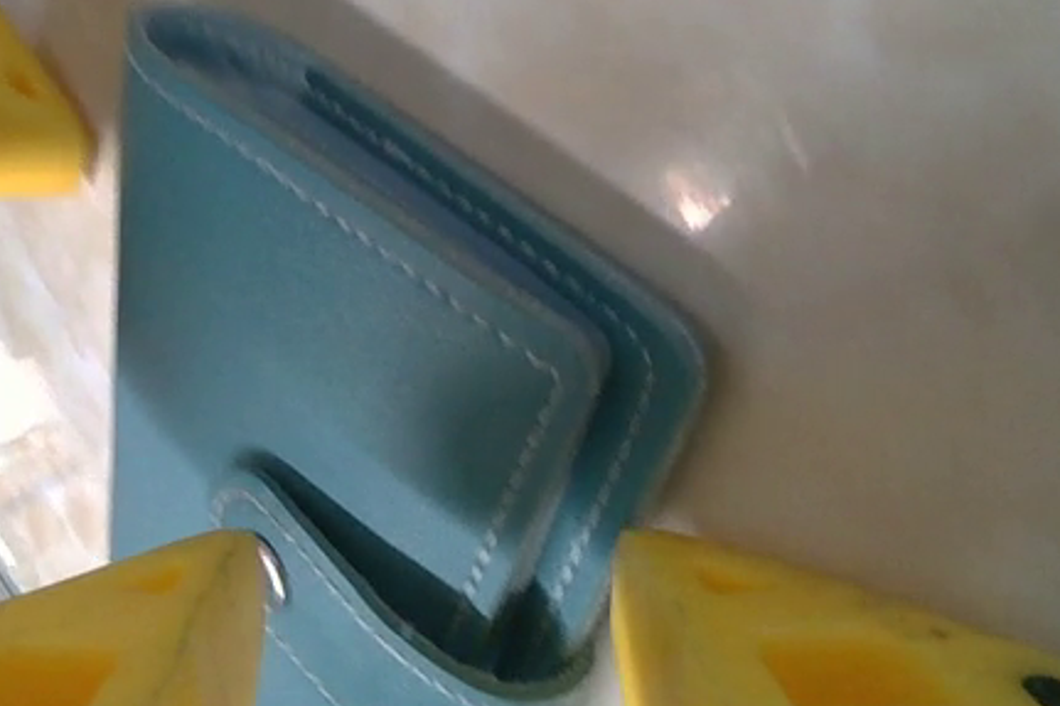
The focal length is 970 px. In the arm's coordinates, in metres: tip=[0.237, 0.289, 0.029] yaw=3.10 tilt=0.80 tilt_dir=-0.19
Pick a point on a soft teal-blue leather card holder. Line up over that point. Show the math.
Soft teal-blue leather card holder: pixel (379, 372)
Where the gripper would land: (468, 558)
Gap right in the picture ≈ -0.011 m
Gap up in the picture ≈ 0.018 m
Picture right, in the arm's axes = (cos(yaw), sin(yaw)) = (cos(3.10), sin(3.10)) = (-0.999, 0.042)
Picture up, in the arm's axes = (-sin(yaw), cos(yaw)) = (-0.042, -0.999)
Move = gap right * picture right + gap up * picture up = -0.011 * (-0.999, 0.042) + 0.018 * (-0.042, -0.999) = (0.010, -0.018) m
Goal = tip + move = (0.237, 0.289) + (0.010, -0.018) = (0.247, 0.271) m
Distance to move = sqrt(0.010^2 + (-0.018)^2) = 0.021 m
Already lined up (within 0.02 m)? 0.021 >= 0.02, so no
